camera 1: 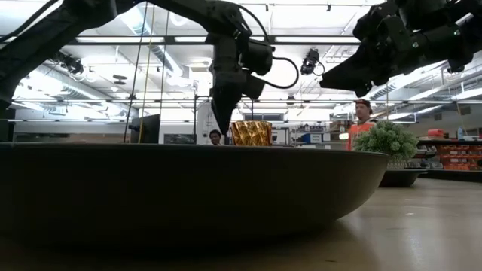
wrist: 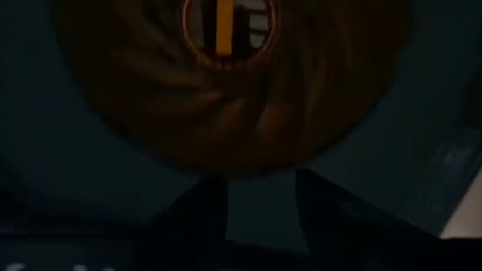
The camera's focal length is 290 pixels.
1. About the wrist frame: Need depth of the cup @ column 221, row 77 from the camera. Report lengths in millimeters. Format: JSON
{"estimate_mm": 176}
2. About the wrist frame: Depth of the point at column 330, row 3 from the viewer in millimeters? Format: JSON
{"estimate_mm": 165}
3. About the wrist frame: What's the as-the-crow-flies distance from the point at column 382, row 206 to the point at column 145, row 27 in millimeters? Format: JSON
{"estimate_mm": 208}
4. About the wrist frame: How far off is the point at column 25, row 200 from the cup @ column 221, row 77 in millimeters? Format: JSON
{"estimate_mm": 162}
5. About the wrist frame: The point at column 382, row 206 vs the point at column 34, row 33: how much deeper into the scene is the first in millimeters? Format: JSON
{"estimate_mm": 56}
